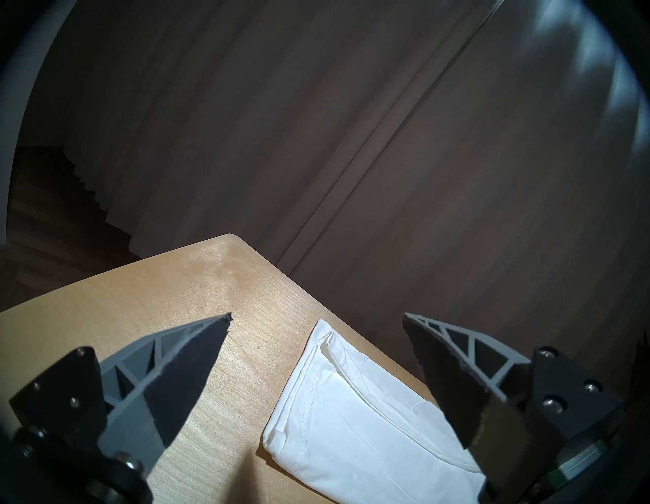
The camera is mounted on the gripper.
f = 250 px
closer to camera (the surface at <379, 61> vs the surface at <239, 235>) ... The surface at <379, 61>.
dist the surface at <207, 314> to the surface at <297, 175> ... 30.5 inches.
nearer item, the surface at <255, 299> vs the surface at <297, 175> ... The surface at <255, 299>.
camera range to the surface at <207, 314> ... 11.0 inches.
